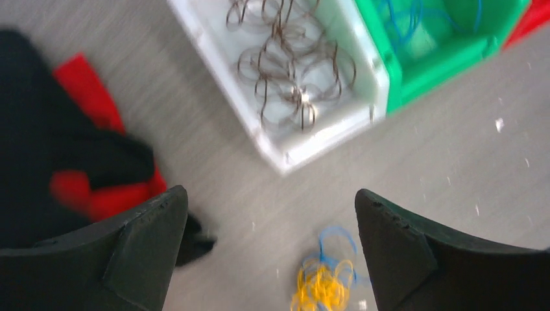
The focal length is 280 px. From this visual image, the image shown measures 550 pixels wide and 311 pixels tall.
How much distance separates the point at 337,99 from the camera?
0.294 metres

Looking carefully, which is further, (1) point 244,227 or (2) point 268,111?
(1) point 244,227

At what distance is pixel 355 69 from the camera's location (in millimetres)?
247

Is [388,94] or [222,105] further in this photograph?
[222,105]

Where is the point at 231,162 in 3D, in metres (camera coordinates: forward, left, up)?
(0.316, 0.048, -0.006)

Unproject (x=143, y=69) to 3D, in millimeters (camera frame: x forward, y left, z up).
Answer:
(286, 135, 91)

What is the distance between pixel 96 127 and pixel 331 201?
264 mm

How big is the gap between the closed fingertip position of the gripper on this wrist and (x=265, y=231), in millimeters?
205

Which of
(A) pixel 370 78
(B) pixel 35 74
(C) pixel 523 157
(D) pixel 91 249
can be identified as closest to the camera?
(D) pixel 91 249

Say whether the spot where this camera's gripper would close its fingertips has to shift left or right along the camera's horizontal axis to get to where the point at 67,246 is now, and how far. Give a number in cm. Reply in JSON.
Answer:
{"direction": "left", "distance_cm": 4.8}

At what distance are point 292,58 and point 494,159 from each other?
268mm

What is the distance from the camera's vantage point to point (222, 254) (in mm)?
346

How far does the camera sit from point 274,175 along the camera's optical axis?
12.70 inches

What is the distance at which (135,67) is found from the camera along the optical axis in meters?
0.286

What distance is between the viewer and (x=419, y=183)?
0.333 meters

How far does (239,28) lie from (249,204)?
0.623 ft

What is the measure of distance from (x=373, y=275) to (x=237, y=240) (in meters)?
0.243

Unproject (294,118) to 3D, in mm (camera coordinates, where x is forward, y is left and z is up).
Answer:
(299, -21, 42)

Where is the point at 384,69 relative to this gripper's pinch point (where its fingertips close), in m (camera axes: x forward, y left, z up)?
(0.072, -0.090, 0.087)

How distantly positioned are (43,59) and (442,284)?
0.369 meters

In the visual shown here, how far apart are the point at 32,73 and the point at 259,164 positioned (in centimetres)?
23.6

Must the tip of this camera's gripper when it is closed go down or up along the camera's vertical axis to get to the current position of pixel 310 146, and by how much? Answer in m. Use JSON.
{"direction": "up", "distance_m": 0.028}

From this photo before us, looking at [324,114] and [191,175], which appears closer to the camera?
[324,114]

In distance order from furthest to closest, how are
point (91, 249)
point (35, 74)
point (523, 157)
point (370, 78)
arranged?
point (523, 157) → point (35, 74) → point (370, 78) → point (91, 249)

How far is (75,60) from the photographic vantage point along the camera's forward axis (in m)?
0.274

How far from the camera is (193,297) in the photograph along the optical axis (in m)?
0.361

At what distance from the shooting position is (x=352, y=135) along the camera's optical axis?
314 mm
